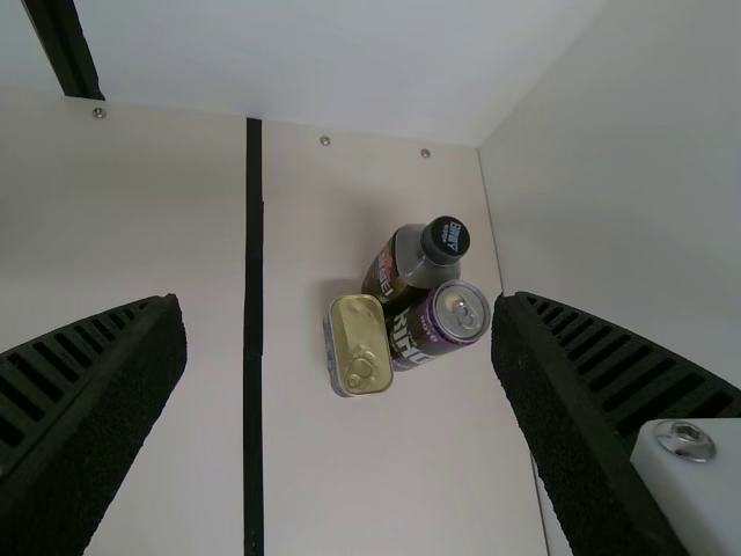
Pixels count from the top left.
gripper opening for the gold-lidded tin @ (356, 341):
2.4 inches.
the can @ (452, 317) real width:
2.0 inches.
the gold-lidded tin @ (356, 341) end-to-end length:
3.8 inches.
